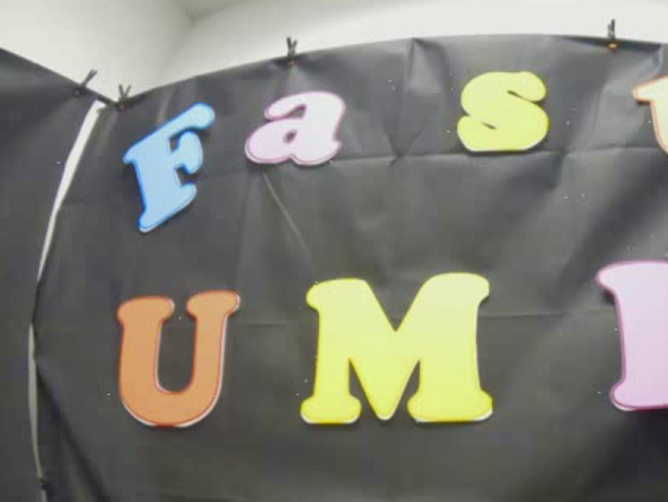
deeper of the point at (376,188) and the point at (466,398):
point at (376,188)
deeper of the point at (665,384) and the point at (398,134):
point at (398,134)
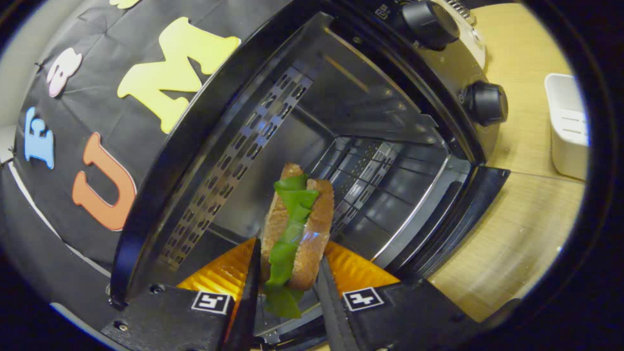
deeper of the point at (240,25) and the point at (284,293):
point at (240,25)
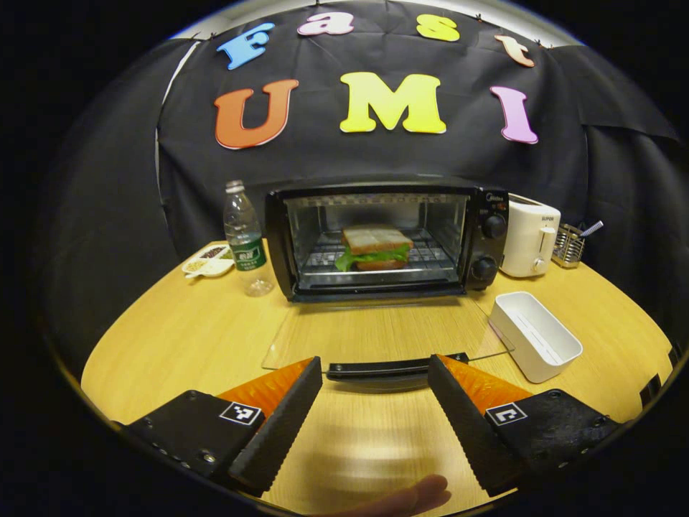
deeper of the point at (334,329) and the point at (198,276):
point at (198,276)
